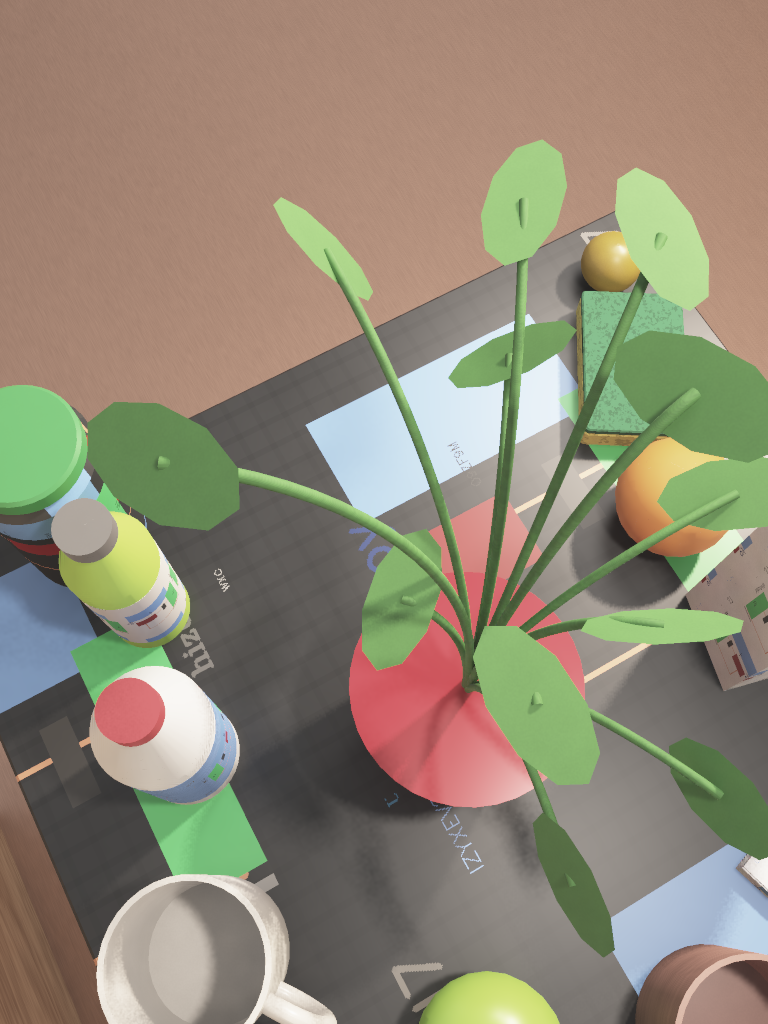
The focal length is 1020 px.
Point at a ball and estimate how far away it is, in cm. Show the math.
Position in the image: (608, 263)
Edge pixels: (594, 237), (620, 291)
Apparent span = √((620 - 594)² + (291 - 237)²) = 60 px
Physical span ≈ 4.2 cm
Distance = focal length · physical span / apparent span = 1020 · 4.2 / 60 = 71.4 cm
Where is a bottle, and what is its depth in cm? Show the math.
Position in the image: (119, 573)
Edge pixels: (85, 604), (152, 538)
Apparent span = √((152 - 85)² + (604 - 538)²) = 94 px
Physical span ≈ 4.9 cm
Distance = focal length · physical span / apparent span = 1020 · 4.9 / 94 = 53.2 cm
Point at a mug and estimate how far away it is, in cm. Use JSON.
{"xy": [200, 957], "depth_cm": 58.3}
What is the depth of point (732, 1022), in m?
0.574
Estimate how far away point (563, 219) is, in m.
1.747
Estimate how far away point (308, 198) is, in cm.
175.8
